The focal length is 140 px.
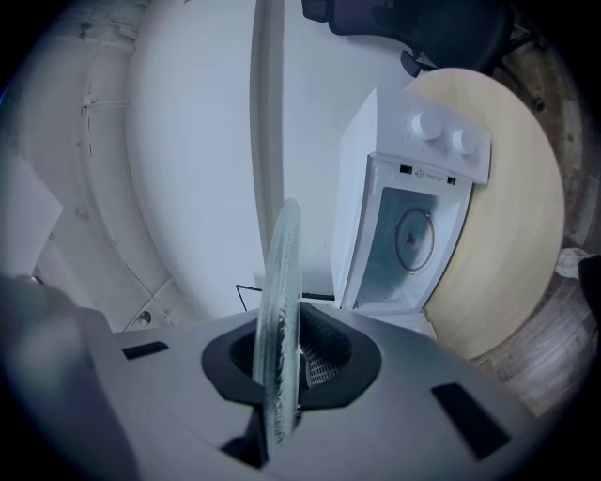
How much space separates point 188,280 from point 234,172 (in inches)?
63.20

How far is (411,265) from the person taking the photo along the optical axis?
1.107ft

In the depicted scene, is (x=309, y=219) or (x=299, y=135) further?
(x=309, y=219)

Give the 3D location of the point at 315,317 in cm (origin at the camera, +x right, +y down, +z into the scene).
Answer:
(0.9, 5.2, 8.4)

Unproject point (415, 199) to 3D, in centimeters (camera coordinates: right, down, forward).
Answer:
(31.3, -10.3, 32.3)

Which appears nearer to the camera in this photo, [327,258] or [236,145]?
[236,145]

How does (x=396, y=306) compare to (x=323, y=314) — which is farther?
(x=396, y=306)

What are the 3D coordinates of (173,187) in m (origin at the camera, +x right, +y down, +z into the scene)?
(-1.060, -0.409, 0.900)

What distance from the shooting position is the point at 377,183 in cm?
19.5

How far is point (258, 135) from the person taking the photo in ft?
2.516

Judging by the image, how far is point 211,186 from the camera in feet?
2.856

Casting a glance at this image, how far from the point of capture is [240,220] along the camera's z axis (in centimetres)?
98.2

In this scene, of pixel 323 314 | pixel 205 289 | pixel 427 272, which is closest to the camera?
pixel 323 314

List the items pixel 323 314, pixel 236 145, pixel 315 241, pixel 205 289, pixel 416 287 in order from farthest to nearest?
pixel 205 289 > pixel 315 241 > pixel 236 145 > pixel 416 287 > pixel 323 314

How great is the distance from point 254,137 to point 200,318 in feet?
10.106

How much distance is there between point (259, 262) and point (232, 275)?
401 millimetres

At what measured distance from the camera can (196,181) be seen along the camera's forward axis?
0.862m

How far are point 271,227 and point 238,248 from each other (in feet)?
1.069

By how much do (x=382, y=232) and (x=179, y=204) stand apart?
144.5 cm

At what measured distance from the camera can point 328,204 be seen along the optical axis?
989mm

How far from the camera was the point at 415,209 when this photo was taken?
0.332 m

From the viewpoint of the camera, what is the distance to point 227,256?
1.185 m

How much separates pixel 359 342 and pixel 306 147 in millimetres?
978
